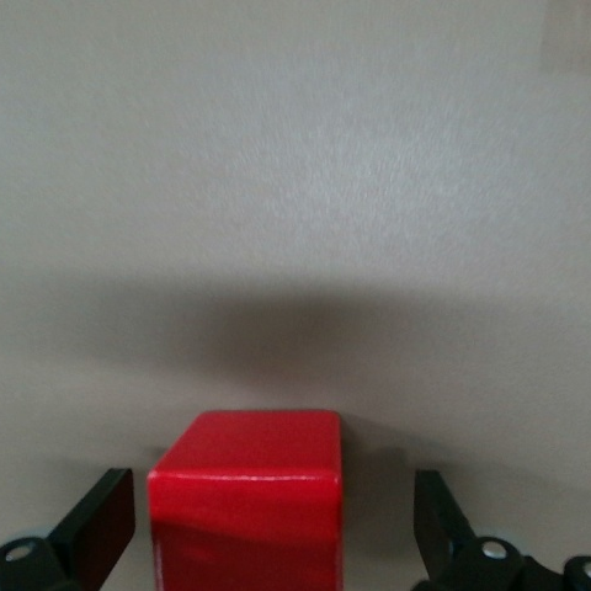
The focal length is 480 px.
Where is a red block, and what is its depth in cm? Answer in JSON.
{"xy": [245, 493], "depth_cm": 12.2}
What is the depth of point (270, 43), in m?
0.15
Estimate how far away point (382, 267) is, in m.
0.16
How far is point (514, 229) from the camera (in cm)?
15.4
